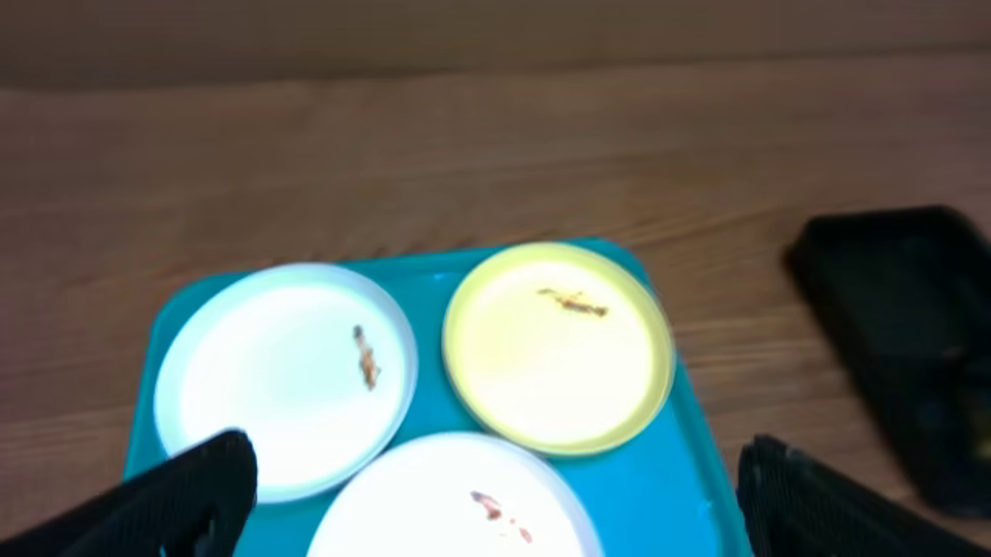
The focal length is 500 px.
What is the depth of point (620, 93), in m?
0.615
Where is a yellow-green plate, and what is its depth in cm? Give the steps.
Pixel: (559, 348)
Edges: (450, 301), (665, 397)
Size in the image = sqrt((665 - 450)^2 + (397 - 301)^2) = 235 px
Actual size ≈ 18.9 cm
Distance from the camera = focal length * actual size / size in the image = 500 * 18.9 / 235 = 40.2 cm
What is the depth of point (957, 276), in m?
0.499
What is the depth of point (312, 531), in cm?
33.7
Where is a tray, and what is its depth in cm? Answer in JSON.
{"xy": [691, 463], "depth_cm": 38.5}
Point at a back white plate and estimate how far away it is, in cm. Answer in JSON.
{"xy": [287, 379], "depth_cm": 38.9}
